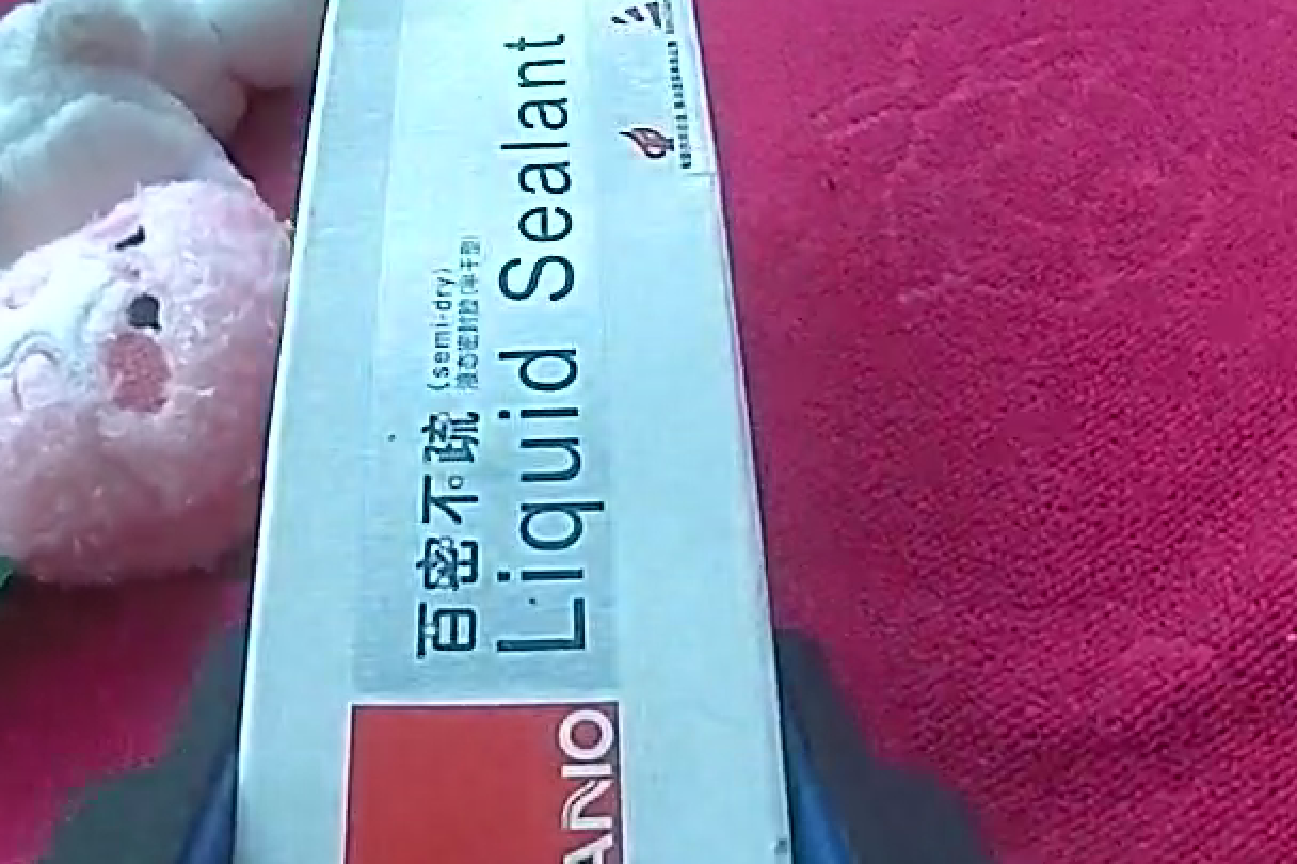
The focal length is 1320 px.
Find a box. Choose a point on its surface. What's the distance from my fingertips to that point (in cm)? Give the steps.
Where the fingertips would meet: at (521, 676), depth ~ 12.9 cm
Box: at (510, 826), depth ~ 9.6 cm
Ahead = object depth - fingertip depth = 9.6 - 12.9 = -3.3 cm
Right of the fingertips ~ -0.1 cm
Down from the fingertips ~ 0.3 cm
Total distance = sqrt(ahead**2 + right**2 + down**2) = sqrt((-3.3)**2 + (-0.1)**2 + 0.3**2) = 3.3 cm
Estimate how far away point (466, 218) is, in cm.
13.2
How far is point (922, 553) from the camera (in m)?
0.164
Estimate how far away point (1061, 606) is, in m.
0.152
